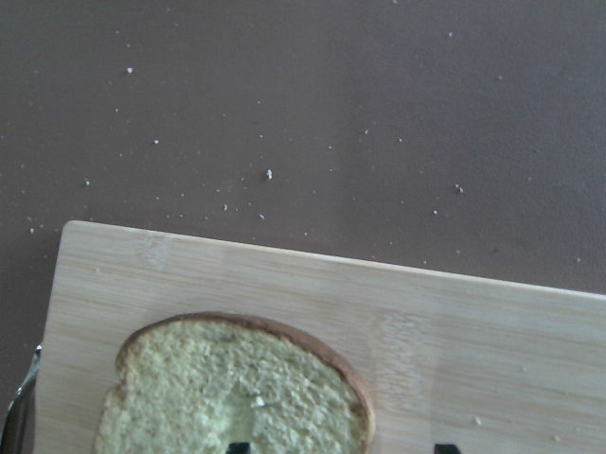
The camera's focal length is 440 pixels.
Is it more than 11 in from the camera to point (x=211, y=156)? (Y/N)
N
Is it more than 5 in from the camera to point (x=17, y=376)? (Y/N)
Y
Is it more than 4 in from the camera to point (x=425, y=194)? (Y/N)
Y
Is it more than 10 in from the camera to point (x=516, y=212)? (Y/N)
N
